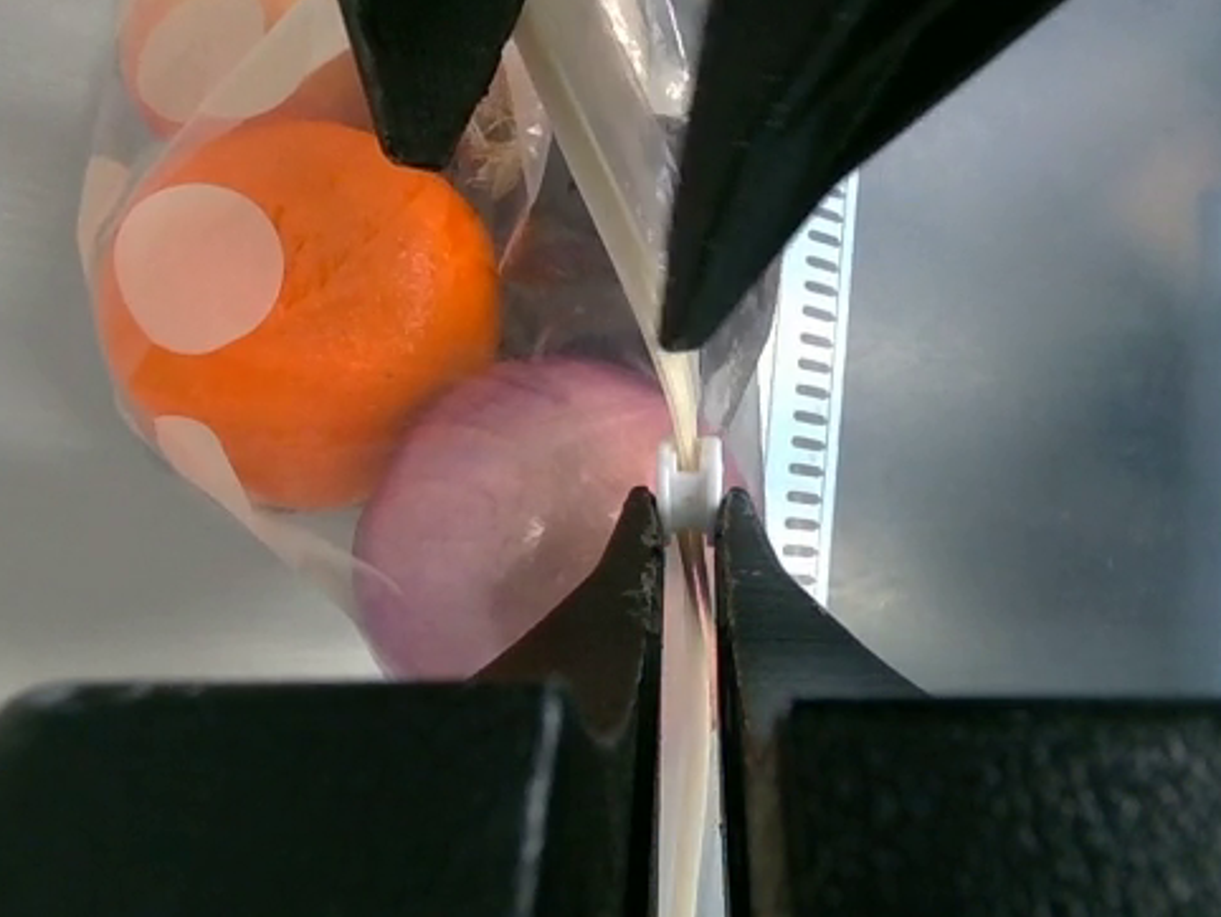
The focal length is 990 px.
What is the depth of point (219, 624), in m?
0.285
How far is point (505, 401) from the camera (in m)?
0.170
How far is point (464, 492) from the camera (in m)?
0.161
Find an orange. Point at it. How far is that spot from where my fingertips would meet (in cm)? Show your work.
Where the fingertips would meet: at (692, 510), depth ≈ 14.9 cm
Orange: at (295, 284), depth ≈ 17.0 cm
Ahead = object depth - fingertip depth = 17.0 - 14.9 = 2.1 cm
Right of the fingertips ≈ -6.9 cm
Down from the fingertips ≈ -3.6 cm
Straight-line distance = √(ahead² + right² + down²) = √(2.1² + (-6.9)² + (-3.6)²) = 8.1 cm
